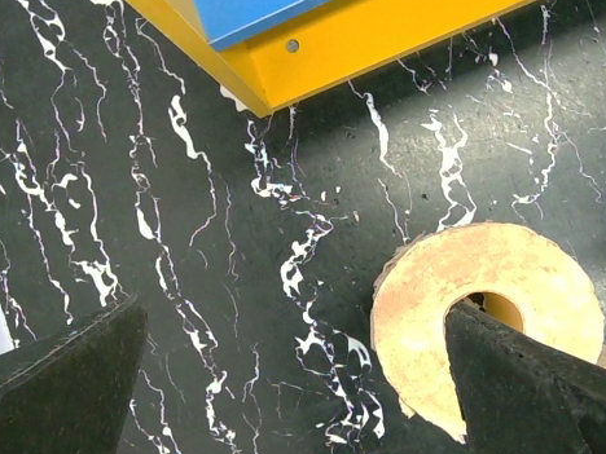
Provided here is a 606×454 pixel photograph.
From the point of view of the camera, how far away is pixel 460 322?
133 mm

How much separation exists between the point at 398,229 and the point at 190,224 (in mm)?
159

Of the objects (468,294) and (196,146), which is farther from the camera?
(196,146)

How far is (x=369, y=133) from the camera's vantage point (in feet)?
1.232

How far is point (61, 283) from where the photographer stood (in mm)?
416

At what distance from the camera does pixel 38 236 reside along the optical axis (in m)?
0.420

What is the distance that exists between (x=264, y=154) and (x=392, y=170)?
3.82 inches

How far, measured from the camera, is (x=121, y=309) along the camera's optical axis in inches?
5.09

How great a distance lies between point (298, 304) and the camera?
38.3 cm

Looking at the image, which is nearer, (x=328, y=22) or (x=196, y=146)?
(x=328, y=22)

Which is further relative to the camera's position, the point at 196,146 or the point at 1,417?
the point at 196,146

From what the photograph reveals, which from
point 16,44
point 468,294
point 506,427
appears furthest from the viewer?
point 16,44

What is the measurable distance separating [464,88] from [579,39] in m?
0.083

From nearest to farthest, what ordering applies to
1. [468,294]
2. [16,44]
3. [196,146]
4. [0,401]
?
[0,401] < [468,294] < [196,146] < [16,44]

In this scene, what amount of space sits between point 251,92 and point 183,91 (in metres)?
0.094

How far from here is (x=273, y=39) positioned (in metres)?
0.375

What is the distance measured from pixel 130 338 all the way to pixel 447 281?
0.176 metres

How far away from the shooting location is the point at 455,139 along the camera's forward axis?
14.38 inches

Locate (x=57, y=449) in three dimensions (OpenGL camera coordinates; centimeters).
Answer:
(-4.7, -4.3, -9.5)

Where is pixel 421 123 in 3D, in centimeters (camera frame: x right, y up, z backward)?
(8.5, 7.5, -36.9)

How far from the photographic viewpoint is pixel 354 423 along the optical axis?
37.6cm

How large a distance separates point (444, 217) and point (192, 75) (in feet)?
0.726

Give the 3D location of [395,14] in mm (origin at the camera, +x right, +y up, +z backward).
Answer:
(65, 150, -362)
